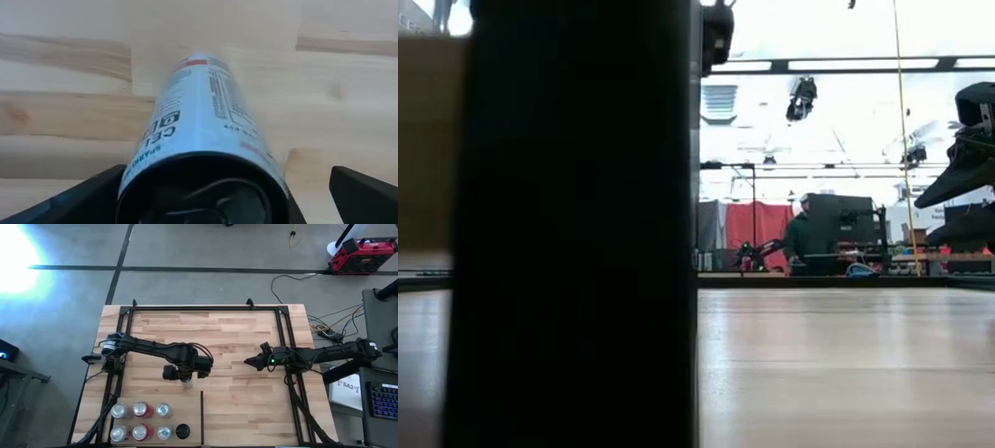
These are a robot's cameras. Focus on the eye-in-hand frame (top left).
(1) what depth is the can located at (204, 169) at
Solution: Roughly 74 mm.
(2) Tell me the distance from the camera to the spot at (55, 153).
Solution: Roughly 248 mm.
(3) Length of the straight line joining the spot at (273, 125) and the can located at (204, 169)?
Solution: Roughly 176 mm.
(4) Check whether the spot at (377, 141) lies at a greater depth than the spot at (178, 183). Answer yes or no.
Solution: Yes.
